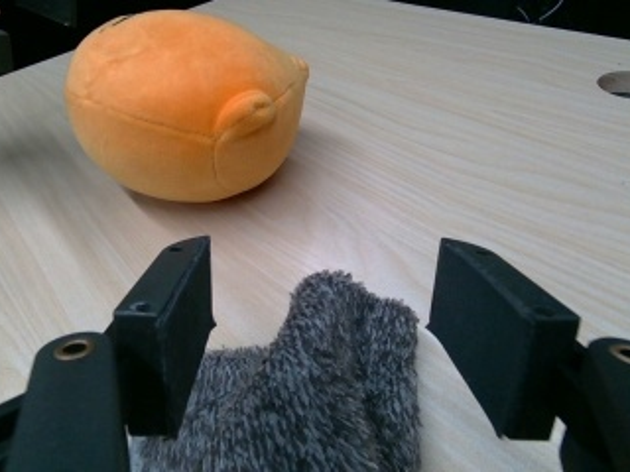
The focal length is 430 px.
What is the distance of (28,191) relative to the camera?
304 millimetres

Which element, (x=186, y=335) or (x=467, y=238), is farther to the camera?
(x=467, y=238)

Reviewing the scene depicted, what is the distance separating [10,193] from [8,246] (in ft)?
0.222

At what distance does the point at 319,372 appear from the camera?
0.407 ft

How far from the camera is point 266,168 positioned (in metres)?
0.250

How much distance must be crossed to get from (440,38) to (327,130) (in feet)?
0.667

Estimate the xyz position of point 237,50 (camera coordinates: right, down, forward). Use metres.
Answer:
(-0.041, -0.098, 0.222)

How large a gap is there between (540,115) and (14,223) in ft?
1.250

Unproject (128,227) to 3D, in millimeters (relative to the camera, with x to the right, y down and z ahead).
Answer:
(-119, -6, 265)

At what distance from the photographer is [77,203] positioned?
11.36 inches

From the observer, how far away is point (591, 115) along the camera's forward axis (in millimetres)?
318

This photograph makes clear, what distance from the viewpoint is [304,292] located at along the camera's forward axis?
0.532 ft

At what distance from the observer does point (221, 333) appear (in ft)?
0.666

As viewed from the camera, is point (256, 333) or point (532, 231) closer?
point (256, 333)

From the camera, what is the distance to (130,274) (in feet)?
0.773

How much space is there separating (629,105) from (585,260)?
17.3 centimetres

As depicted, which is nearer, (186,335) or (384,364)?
(186,335)
